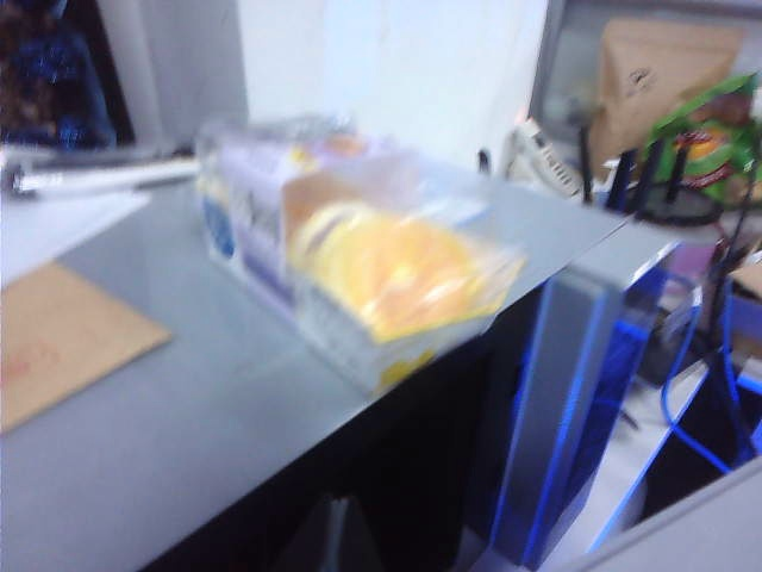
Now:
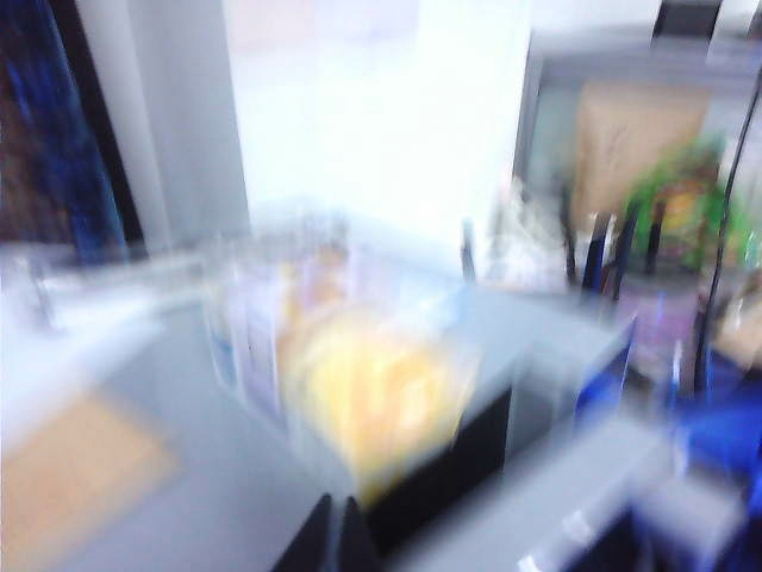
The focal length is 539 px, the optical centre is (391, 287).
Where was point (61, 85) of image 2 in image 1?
out of view
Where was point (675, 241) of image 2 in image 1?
[694, 192]
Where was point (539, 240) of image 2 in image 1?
[552, 186]
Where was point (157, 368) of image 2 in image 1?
[143, 245]
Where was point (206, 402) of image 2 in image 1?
[199, 280]
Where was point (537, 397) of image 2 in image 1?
[571, 304]
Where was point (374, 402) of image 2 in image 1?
[401, 269]
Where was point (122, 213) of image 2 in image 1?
[110, 108]
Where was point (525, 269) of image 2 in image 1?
hidden
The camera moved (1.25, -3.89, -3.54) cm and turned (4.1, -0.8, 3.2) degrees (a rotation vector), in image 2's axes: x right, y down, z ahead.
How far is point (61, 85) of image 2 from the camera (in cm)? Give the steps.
In image 1: out of view, so can't triangulate
Estimated depth ≈ 51.1 cm
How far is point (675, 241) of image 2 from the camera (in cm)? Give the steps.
In image 1: (694, 192)
Lens distortion: small
With the camera's turn undone = (694, 192) rotated by (-4.1, 0.8, -3.2) degrees = (696, 214)
Disparity in y = 214 - 241 = -27 px
Pixels from centre = 214 - 287 = -73 px
Depth = (focal length * move down - pixels from centre * move ahead) / disparity = (539 * (-3.89) - (-73) * (-3.54)) / (-27) = (-2096.71 - 258.42) / (-27) = -2355.13 / (-27) = 87.2 cm
